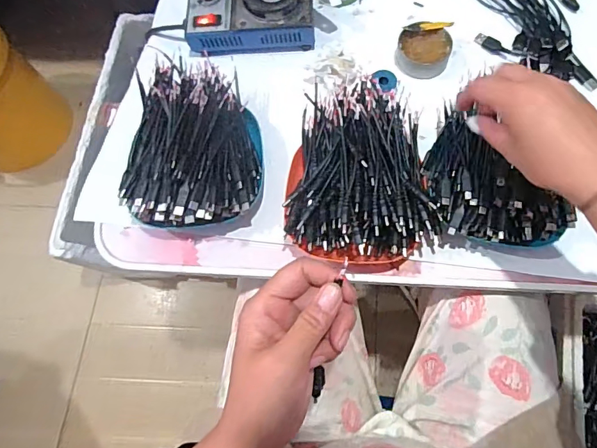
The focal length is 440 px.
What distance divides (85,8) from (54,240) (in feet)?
2.19

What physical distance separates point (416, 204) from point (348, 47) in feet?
0.80

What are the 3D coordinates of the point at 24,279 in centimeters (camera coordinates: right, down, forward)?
(-60.8, 11.4, 110.6)

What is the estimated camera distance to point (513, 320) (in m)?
0.43

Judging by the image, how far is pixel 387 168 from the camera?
0.40 m

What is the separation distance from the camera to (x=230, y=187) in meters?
0.43

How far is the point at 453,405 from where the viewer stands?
1.497 feet

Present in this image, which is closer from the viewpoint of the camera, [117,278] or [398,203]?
[398,203]

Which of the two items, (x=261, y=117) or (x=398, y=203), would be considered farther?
(x=261, y=117)

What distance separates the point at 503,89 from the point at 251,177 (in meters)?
0.25

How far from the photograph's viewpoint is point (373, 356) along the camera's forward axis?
90.9cm

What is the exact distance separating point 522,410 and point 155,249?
0.40 m

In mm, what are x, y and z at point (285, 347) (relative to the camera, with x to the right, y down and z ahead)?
(-6, 74, 284)

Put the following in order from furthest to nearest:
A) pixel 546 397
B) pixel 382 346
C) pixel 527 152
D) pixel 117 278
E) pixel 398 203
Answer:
pixel 117 278 > pixel 382 346 > pixel 546 397 > pixel 398 203 > pixel 527 152

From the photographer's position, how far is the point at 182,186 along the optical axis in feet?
1.36

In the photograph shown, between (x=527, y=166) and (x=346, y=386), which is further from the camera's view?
(x=346, y=386)

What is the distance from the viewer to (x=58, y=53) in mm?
1174

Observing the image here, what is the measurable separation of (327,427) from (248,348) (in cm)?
24.3

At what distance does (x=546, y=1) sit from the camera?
1.624 feet

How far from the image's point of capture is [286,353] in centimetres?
28.2

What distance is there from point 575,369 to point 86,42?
1.31 m

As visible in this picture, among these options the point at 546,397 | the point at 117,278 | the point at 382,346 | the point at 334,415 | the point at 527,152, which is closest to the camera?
the point at 527,152

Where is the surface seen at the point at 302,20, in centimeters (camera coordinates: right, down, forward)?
(0.6, -23.9, 48.7)
